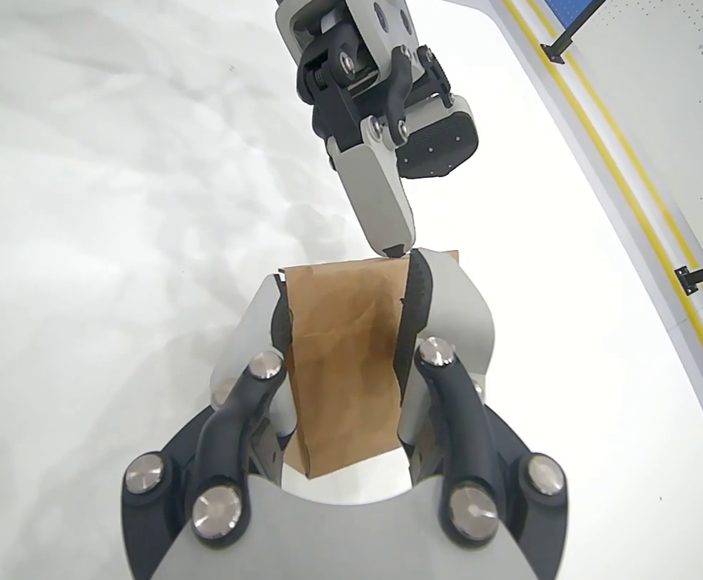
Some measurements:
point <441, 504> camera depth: 6 cm
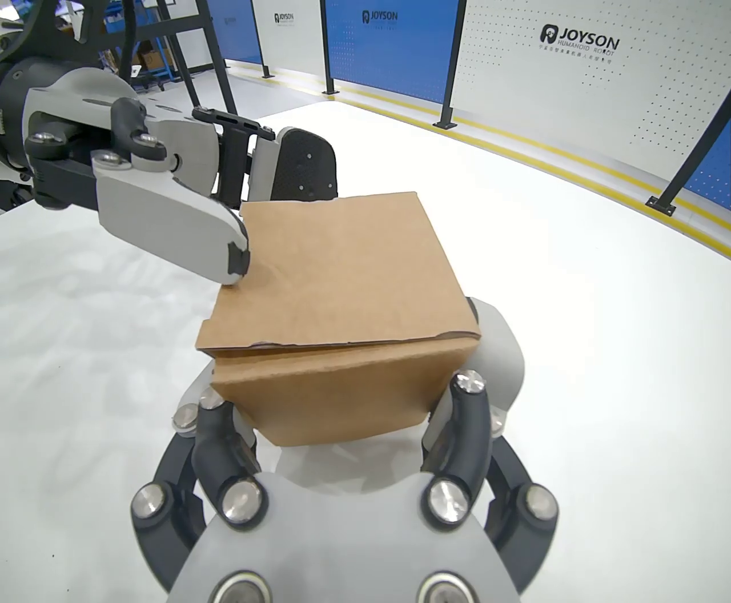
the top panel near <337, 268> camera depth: 10 cm
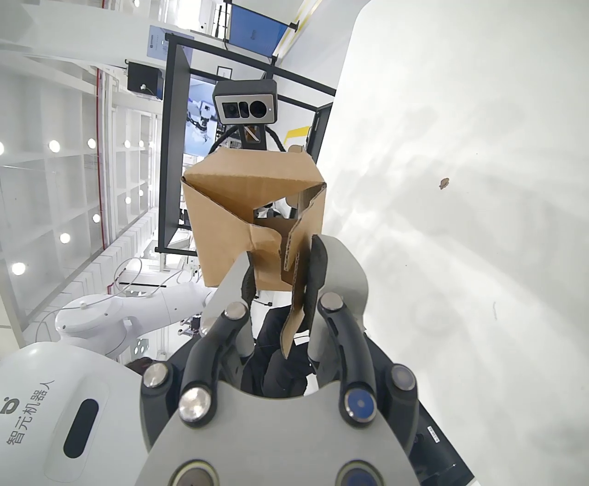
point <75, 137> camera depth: 375 cm
